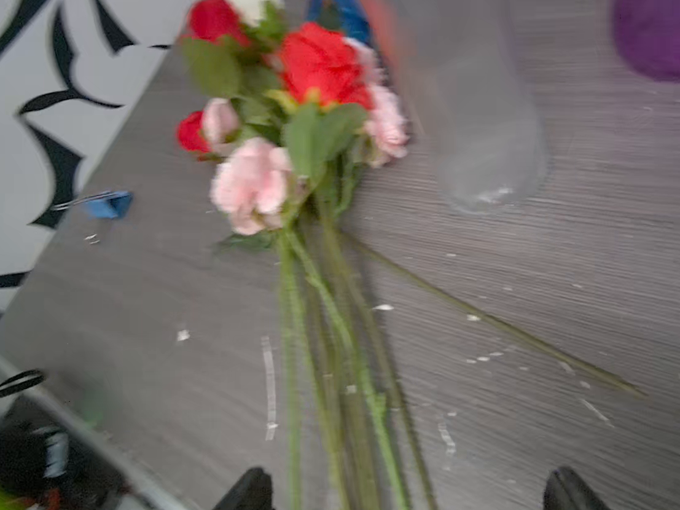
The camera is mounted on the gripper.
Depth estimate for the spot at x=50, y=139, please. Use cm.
Close to 67.2 cm.
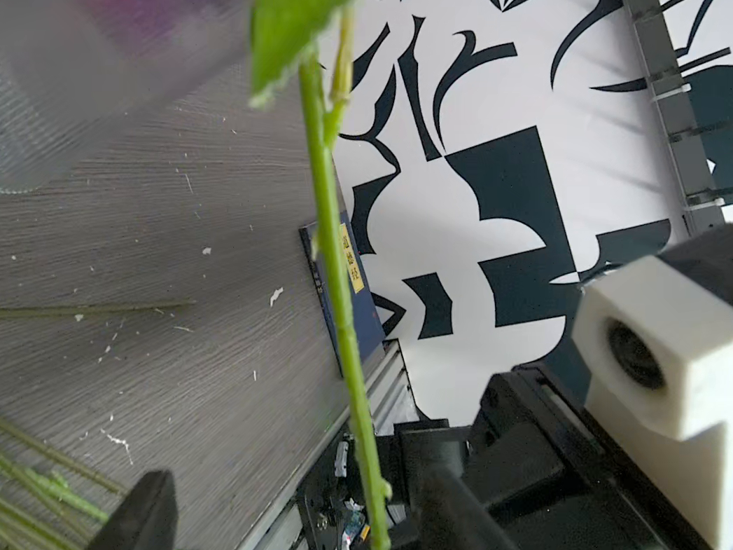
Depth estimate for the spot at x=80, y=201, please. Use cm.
Close to 27.7 cm.
